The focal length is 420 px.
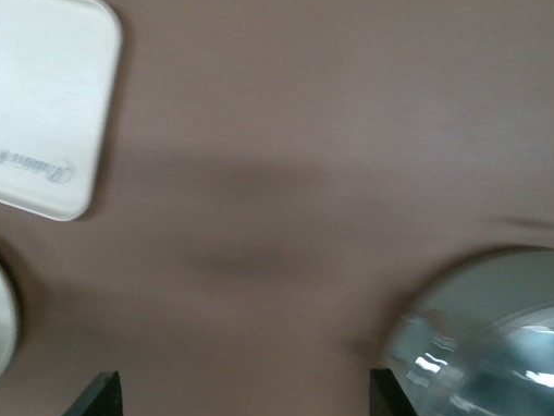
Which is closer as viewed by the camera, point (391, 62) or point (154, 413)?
point (391, 62)

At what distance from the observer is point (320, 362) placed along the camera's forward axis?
424mm

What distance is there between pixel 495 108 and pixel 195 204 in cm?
29.0

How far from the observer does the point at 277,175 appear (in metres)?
0.407

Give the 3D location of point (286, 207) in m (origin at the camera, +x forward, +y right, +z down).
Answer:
(0.410, 0.009, 0.000)

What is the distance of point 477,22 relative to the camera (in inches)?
14.30

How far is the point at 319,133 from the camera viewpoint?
396 mm

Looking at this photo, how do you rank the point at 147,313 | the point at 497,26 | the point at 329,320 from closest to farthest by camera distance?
the point at 497,26 → the point at 329,320 → the point at 147,313

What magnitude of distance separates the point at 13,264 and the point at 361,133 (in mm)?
404

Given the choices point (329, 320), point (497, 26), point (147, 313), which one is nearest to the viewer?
point (497, 26)

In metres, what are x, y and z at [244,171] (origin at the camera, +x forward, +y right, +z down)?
(0.412, -0.032, -0.035)

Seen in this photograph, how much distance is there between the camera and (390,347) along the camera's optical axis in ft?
1.180

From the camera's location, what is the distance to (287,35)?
1.277ft

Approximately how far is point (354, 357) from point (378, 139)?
215 millimetres

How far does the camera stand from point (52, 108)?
0.428 meters

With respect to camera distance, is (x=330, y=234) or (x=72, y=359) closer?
(x=330, y=234)

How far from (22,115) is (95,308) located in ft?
0.713

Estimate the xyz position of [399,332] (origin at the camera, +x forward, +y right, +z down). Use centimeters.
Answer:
(35.5, 10.5, 10.6)

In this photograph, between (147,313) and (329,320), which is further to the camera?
(147,313)

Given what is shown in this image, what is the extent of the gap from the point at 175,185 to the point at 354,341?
9.34 inches

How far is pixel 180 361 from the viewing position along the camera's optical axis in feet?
1.476

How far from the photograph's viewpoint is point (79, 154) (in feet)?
1.409

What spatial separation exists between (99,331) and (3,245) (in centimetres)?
14.5
